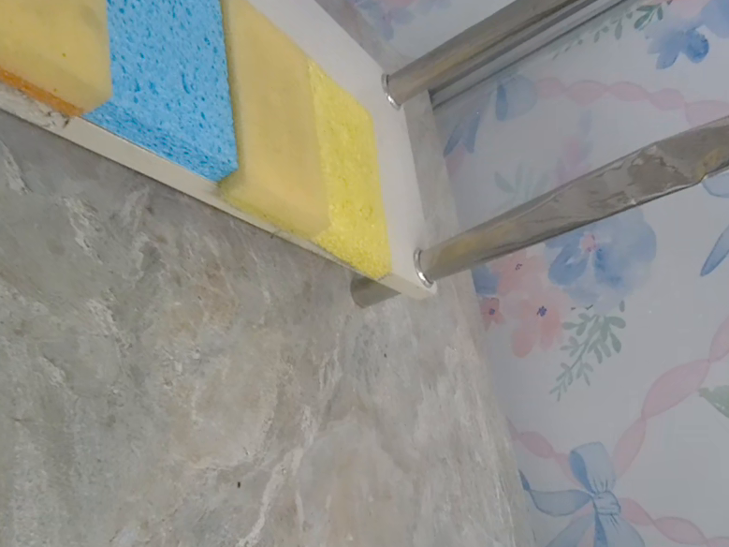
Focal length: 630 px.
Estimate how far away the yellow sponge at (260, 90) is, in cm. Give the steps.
True span ≈ 12.2 cm
Endpoints: (249, 3), (278, 226)
Span in pixels = sqrt((278 - 249)^2 + (226 - 3)^2) = 225 px
Depth = focal length * true span / span in pixels = 630 * 12.2 / 225 = 34.2 cm
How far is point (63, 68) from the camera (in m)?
0.233
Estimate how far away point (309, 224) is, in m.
0.360
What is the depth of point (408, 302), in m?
0.629
